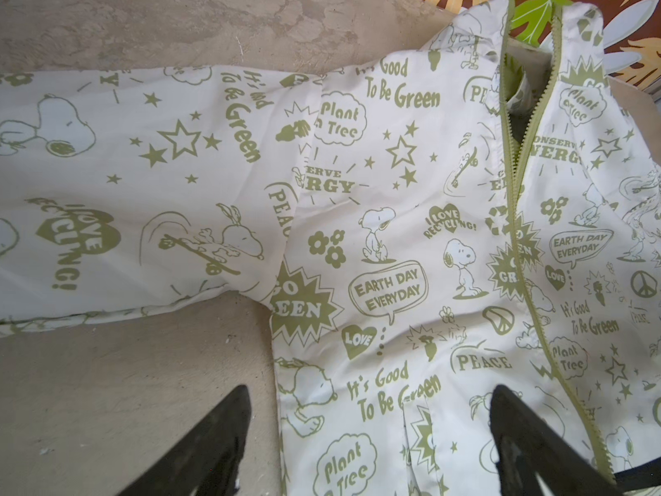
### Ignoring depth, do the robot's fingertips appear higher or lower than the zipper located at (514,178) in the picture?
lower

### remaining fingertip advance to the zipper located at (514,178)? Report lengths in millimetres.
222

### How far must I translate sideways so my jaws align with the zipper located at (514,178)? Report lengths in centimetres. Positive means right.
14.9

